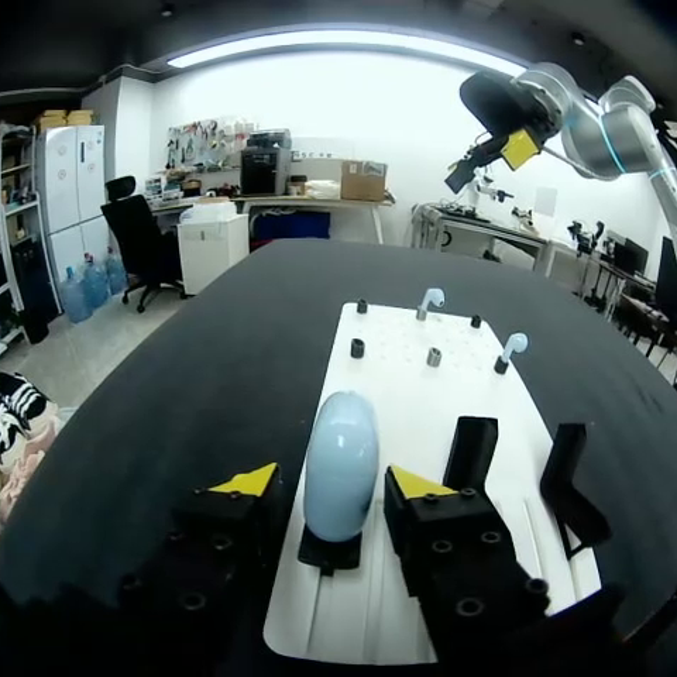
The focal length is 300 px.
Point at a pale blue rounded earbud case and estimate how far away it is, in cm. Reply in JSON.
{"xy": [340, 466], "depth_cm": 8.4}
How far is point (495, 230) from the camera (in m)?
1.916
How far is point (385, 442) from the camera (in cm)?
16.0
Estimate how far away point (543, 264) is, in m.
2.350
